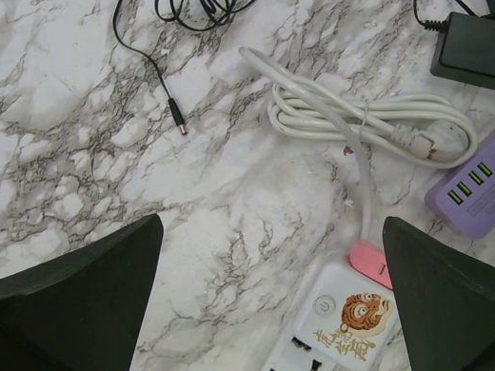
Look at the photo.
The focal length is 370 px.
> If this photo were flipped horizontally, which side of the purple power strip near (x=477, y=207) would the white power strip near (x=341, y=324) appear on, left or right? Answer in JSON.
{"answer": "right"}
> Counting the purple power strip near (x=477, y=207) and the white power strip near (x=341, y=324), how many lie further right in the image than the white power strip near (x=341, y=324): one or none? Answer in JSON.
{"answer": "one"}
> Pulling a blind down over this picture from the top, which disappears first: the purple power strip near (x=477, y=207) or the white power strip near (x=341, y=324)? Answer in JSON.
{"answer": "the purple power strip"}
